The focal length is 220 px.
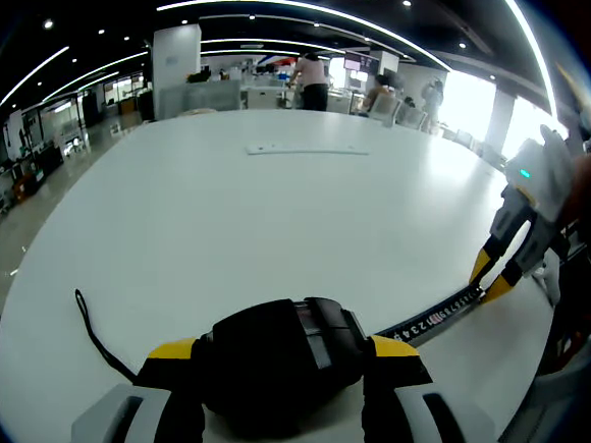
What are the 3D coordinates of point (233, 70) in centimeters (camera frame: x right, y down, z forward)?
(-157.5, -396.1, 445.8)

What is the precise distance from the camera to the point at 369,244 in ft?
0.786

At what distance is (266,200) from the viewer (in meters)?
0.291

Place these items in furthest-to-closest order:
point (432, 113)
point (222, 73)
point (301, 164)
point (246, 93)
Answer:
point (222, 73)
point (432, 113)
point (246, 93)
point (301, 164)

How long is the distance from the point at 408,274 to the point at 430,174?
407 mm

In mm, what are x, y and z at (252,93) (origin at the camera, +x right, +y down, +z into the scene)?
(-662, -2007, 2885)

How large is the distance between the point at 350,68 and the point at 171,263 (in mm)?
4521

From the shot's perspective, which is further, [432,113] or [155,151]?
[432,113]

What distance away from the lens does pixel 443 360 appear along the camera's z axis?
0.128m

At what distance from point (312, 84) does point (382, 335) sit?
3.256m

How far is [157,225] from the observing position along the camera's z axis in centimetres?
22.9

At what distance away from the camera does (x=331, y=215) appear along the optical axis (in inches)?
10.93

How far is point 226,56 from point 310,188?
20.185ft

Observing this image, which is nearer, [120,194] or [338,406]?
[338,406]

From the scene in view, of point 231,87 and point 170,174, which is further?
point 231,87

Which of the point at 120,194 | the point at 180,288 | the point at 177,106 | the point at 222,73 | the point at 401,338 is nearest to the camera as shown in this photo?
the point at 401,338

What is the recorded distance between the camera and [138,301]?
147 millimetres

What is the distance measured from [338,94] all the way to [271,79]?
1.625m

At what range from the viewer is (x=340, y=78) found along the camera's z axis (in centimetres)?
363.8

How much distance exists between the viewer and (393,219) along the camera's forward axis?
289 millimetres

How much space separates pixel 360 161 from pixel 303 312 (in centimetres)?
44.1

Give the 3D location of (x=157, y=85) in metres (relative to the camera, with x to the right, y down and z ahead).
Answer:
(-3.473, -3.564, 3.840)

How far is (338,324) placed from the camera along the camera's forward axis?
7.8cm
